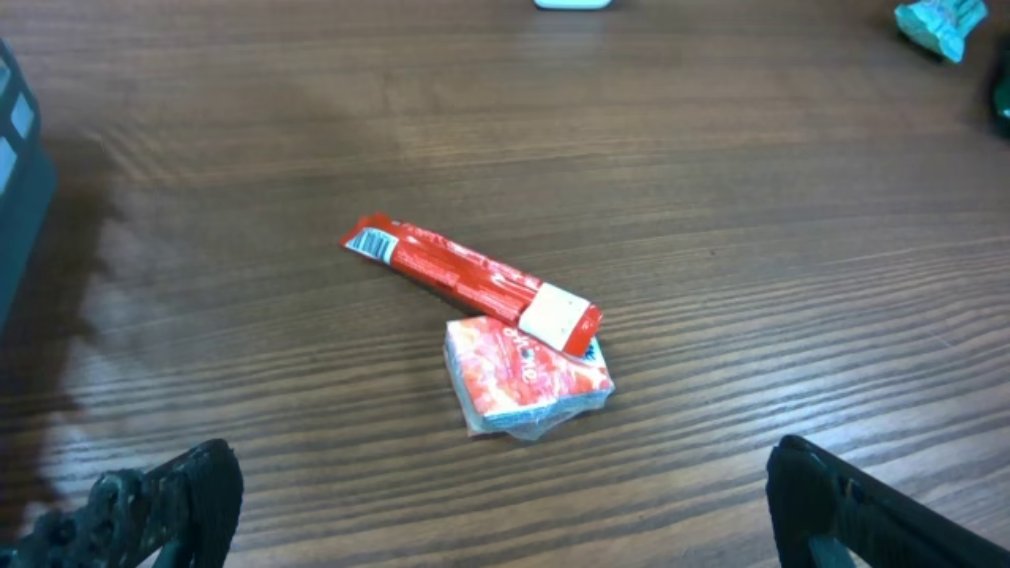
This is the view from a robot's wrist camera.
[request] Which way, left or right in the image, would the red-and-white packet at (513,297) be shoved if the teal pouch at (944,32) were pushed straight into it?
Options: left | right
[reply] left
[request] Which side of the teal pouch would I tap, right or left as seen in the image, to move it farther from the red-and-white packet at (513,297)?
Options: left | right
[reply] left
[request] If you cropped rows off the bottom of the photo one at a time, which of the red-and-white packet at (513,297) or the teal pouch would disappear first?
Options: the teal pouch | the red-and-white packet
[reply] the red-and-white packet
